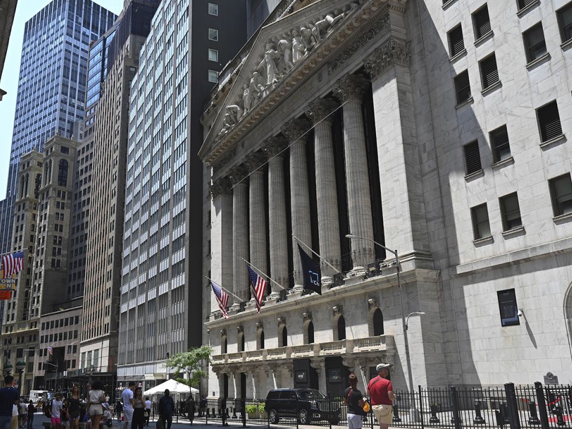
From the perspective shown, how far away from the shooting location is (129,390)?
2288 centimetres

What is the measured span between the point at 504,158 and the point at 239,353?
31049mm

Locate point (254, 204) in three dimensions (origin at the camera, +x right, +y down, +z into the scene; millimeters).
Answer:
(-3220, -999, 56136)

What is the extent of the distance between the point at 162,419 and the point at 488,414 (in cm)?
1534

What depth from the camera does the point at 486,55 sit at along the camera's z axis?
33736 millimetres

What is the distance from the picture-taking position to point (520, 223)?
101ft

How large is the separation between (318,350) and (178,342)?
120 feet

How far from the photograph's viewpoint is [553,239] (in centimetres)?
2849

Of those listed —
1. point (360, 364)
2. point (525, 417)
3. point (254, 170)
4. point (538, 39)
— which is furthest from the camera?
point (254, 170)

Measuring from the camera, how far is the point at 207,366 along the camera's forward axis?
61.1 meters

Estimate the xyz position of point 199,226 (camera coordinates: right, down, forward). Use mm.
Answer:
(-11648, 1577, 73736)

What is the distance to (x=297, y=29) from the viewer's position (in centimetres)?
4963

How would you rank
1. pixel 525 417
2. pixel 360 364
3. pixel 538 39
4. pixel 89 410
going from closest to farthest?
pixel 89 410 → pixel 525 417 → pixel 538 39 → pixel 360 364

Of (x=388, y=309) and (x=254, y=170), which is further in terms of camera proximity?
(x=254, y=170)

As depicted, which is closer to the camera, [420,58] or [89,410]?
[89,410]

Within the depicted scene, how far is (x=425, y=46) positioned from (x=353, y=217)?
12.9m

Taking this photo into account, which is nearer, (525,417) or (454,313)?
(525,417)

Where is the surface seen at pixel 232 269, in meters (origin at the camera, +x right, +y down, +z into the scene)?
(-5.92, 6.04, 60.44)

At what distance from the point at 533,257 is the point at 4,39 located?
29732 millimetres

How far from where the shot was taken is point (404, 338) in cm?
3377

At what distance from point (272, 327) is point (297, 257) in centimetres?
665

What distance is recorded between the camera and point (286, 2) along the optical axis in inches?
2200

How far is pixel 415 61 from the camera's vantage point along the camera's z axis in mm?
39250
